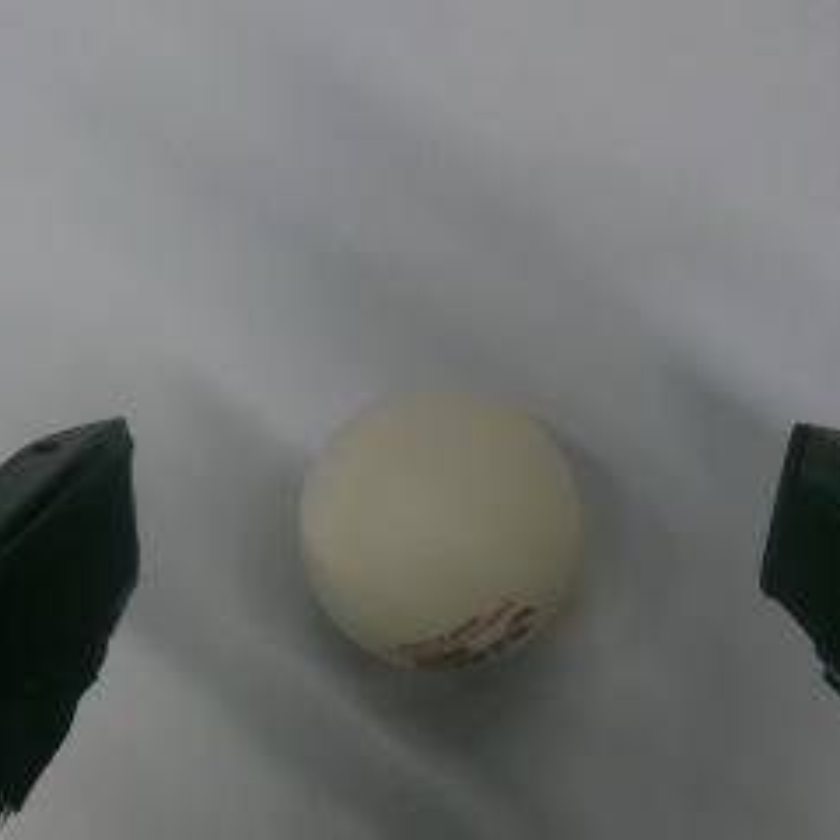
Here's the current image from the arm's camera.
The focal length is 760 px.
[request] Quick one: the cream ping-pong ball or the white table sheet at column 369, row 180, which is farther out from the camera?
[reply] Checking the white table sheet against the cream ping-pong ball, the farther from the camera turns out to be the white table sheet.
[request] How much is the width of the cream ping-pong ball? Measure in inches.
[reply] A grasp on the cream ping-pong ball requires a jaw opening of about 1.4 in.
